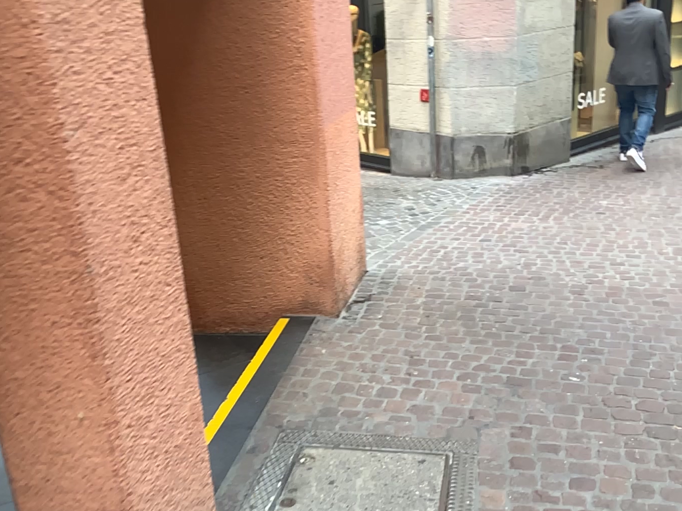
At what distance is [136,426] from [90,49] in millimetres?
838

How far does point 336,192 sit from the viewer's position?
4232mm

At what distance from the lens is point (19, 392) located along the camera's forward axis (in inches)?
71.0

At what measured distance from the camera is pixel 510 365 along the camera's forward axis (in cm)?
360

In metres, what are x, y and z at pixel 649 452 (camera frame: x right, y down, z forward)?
(1.09, 0.70, 2.83)

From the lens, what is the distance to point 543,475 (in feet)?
8.91

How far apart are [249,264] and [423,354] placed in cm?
112

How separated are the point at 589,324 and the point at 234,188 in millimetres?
1945

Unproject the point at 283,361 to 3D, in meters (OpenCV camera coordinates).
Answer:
(-0.27, 0.50, 3.72)

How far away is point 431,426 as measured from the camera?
3084mm

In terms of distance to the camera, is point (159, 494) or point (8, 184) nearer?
point (8, 184)

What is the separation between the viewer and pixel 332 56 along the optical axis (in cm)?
408

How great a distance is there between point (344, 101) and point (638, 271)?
2.08 metres

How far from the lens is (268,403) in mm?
3312

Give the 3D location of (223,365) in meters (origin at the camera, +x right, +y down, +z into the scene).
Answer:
(-0.59, 0.55, 3.98)

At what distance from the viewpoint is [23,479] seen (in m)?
1.90

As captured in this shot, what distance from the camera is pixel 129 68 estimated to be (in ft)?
5.89

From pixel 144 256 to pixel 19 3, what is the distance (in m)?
0.62

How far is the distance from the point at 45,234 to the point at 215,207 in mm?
2590
